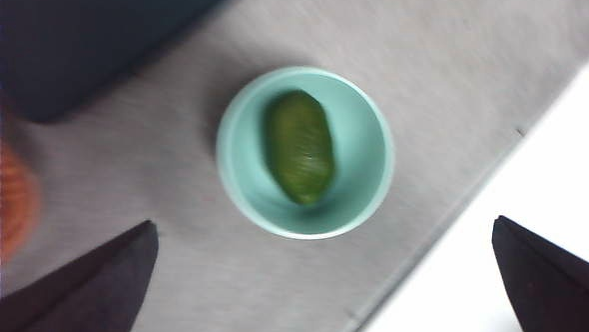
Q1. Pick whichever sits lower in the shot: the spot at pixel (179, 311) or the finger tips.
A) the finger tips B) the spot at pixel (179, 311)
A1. B

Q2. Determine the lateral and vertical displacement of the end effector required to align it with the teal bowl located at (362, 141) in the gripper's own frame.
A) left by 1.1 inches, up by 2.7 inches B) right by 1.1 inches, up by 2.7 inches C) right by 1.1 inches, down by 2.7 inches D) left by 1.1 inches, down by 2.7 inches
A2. C

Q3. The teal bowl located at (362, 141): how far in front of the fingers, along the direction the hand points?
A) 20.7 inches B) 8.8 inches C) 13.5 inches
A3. B

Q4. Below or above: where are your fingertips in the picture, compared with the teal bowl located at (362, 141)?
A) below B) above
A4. A

